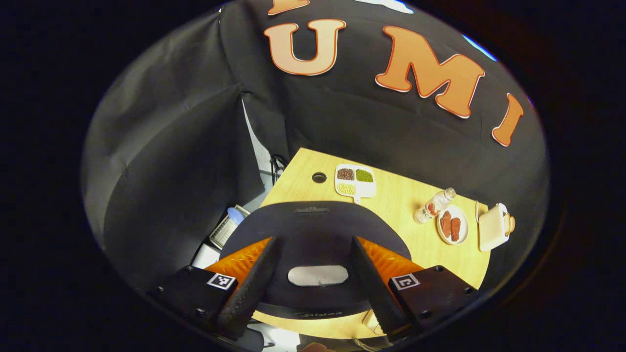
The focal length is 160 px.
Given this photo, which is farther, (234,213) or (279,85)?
(234,213)

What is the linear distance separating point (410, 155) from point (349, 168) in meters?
0.26

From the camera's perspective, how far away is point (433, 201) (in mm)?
385

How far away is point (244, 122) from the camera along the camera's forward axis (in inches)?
31.91

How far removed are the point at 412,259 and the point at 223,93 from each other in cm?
107.1

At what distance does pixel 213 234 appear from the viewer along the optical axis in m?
1.06

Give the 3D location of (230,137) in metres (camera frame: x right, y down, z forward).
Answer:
(-0.459, -0.259, 0.755)

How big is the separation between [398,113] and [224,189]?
3.378 ft

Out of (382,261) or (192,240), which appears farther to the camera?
(192,240)

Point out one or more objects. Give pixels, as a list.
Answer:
- rice cooker [313,230]

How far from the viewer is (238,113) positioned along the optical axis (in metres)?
0.72

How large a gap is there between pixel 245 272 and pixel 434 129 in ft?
2.00

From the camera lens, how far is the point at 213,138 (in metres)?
0.64

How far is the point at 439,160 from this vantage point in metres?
0.47

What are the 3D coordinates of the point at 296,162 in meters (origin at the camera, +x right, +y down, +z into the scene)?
(-0.073, -0.080, 0.695)

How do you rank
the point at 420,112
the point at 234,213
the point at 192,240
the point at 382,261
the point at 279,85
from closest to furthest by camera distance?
the point at 382,261 < the point at 420,112 < the point at 279,85 < the point at 192,240 < the point at 234,213

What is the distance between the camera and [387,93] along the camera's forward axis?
15.56 inches

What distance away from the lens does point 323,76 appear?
1.475 feet
